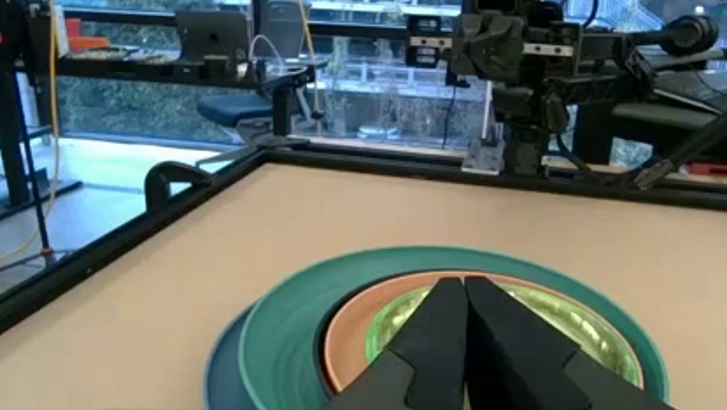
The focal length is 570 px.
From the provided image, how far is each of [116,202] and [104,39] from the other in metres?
0.807

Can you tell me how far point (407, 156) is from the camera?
82.2cm

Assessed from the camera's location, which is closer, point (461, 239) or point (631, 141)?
point (461, 239)

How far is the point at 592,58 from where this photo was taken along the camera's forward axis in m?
0.723

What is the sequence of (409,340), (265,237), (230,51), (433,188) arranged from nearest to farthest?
1. (409,340)
2. (265,237)
3. (433,188)
4. (230,51)

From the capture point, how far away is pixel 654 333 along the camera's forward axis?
16.58 inches

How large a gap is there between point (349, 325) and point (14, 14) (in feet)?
7.622

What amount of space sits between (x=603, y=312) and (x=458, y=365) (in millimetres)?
323

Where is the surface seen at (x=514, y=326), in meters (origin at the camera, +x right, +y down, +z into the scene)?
(0.022, 0.018, 0.081)

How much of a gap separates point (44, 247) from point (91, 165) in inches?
43.35

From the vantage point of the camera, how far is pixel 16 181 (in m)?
2.842

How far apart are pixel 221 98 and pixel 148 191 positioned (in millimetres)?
2686

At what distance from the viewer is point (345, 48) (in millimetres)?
3299

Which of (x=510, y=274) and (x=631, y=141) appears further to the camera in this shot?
(x=631, y=141)

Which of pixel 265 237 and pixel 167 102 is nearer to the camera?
pixel 265 237

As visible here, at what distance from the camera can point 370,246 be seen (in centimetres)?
55.8

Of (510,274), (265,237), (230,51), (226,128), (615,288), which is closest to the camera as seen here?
(510,274)

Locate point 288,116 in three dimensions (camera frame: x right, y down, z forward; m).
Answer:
(-0.325, -0.389, 2.524)

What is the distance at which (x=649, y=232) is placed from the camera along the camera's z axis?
609 millimetres

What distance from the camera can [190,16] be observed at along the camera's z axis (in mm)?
2310

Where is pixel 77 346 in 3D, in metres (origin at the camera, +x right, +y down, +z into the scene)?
(-0.189, 0.094, 0.392)

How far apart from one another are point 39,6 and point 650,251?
2.356 meters

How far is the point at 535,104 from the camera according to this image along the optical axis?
697 mm
